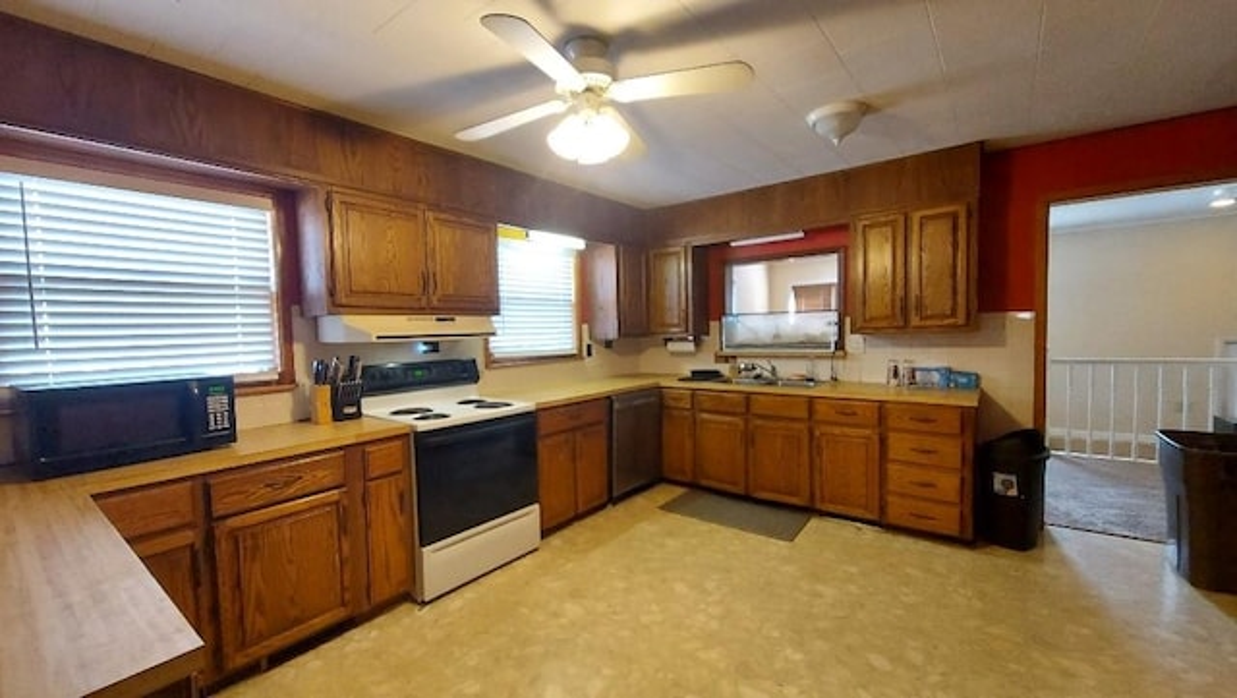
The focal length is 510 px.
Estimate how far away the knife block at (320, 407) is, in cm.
257.2
